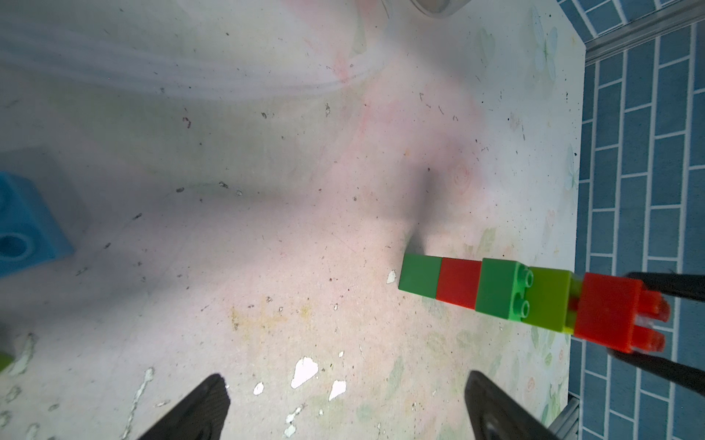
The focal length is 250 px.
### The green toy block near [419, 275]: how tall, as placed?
0.04 metres

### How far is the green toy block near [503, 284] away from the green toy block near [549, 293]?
0.03 metres

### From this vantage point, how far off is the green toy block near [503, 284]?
0.15 metres

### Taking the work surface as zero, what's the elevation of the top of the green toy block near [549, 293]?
0.11 metres

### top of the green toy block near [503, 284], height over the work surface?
0.10 metres

